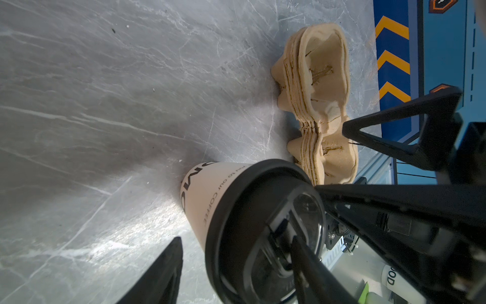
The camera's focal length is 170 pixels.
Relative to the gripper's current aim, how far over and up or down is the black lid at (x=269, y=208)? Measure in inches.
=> right: 1 in and up: 1 in
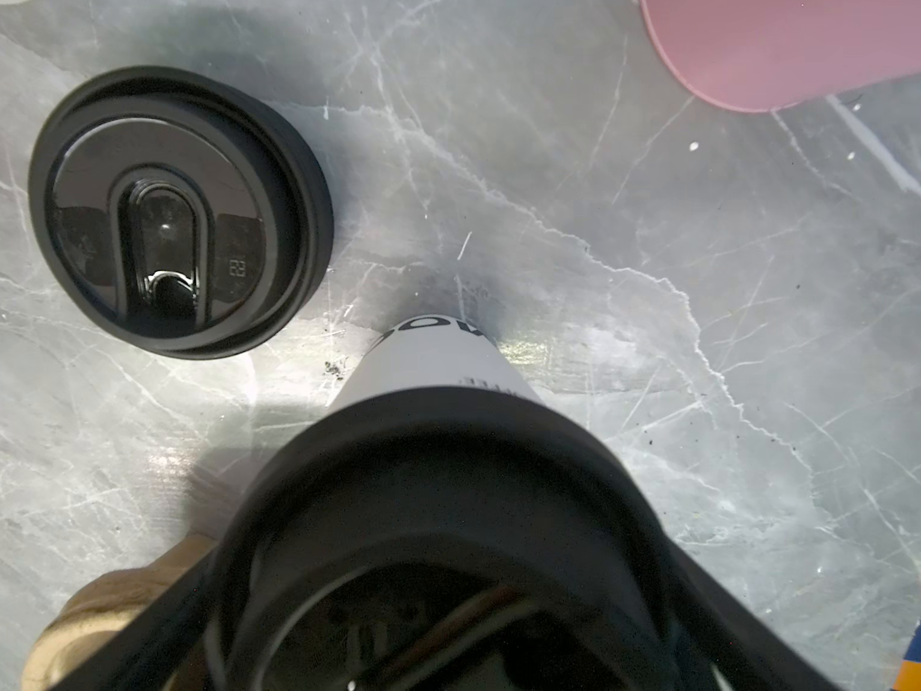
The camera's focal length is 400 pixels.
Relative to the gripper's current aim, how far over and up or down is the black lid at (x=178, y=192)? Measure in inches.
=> left: 3 in and up: 3 in
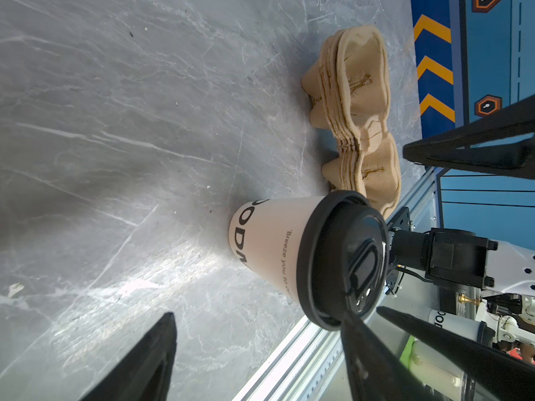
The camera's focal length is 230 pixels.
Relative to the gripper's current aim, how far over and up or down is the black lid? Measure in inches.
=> right: 2 in and up: 0 in
